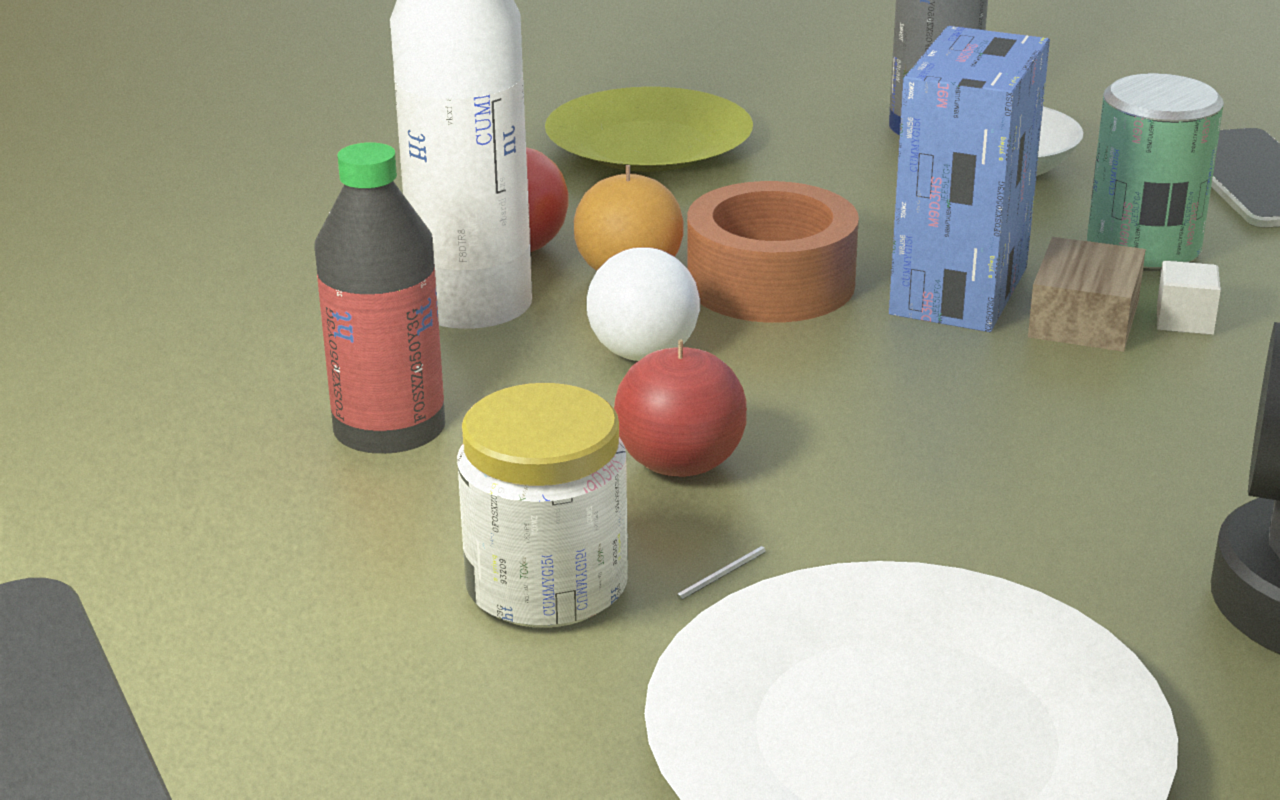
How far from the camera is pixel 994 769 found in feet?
2.737

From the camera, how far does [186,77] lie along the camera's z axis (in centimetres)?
158.1

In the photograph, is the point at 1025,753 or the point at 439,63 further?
the point at 439,63

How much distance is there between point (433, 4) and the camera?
1.104m

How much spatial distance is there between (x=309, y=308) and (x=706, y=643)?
0.438m

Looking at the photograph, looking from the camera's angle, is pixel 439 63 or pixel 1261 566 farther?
pixel 439 63

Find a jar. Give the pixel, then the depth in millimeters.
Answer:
[543,504], 889 millimeters

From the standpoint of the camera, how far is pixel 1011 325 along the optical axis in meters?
1.195

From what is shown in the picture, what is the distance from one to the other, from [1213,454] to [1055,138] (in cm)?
41.4

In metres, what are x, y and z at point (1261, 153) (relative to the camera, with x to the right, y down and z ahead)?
(0.449, -0.178, 1.405)

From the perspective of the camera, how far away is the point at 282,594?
3.139ft

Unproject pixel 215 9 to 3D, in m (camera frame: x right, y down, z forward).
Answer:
(-0.377, -0.347, 1.729)

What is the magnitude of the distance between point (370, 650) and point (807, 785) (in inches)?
8.77

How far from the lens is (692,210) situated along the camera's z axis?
4.039 feet

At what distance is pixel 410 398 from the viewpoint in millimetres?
1059

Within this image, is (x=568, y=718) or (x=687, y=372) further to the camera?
(x=687, y=372)

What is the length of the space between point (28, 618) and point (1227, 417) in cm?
65.2

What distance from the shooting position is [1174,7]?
1711mm

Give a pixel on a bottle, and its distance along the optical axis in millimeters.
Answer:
(379, 310), 1027 millimeters
